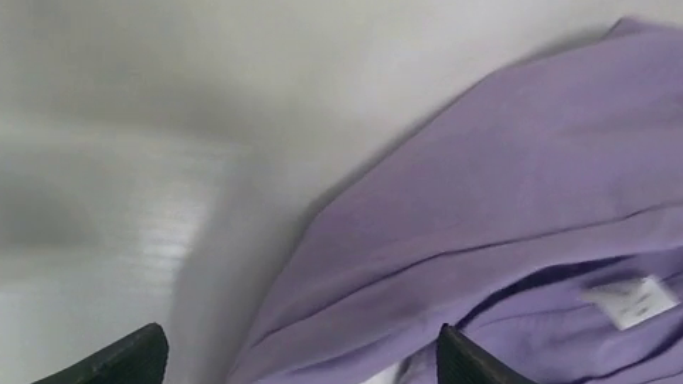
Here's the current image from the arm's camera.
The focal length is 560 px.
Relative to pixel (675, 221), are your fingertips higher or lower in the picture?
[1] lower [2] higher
[1] lower
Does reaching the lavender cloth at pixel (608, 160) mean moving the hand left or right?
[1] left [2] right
[2] right
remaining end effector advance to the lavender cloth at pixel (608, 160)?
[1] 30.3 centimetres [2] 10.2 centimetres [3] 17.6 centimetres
[2] 10.2 centimetres
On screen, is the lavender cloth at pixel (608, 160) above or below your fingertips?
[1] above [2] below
[1] above
